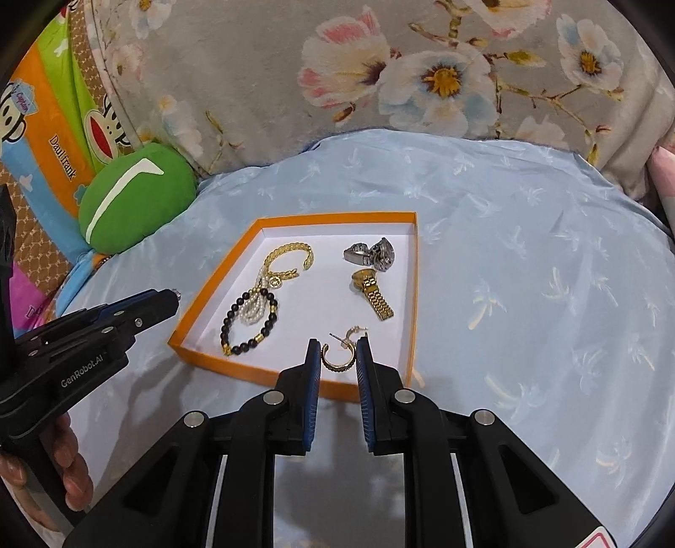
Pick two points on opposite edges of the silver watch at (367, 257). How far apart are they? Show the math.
Actual size ≈ 4.9 cm
Edge pixels: (349, 262), (394, 252)
Size in pixels = sqrt((394 - 349)^2 + (262 - 252)^2) = 46 px
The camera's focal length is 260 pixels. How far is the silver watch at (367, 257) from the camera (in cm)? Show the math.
Depth = focal length * actual size / size in pixels = 260 * 4.9 / 46 = 27.7 cm
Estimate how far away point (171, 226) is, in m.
0.466
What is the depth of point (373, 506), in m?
0.114
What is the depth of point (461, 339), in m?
0.189
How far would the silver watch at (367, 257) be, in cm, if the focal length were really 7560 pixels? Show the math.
Depth = focal length * actual size / size in pixels = 7560 * 4.9 / 46 = 805.3 cm
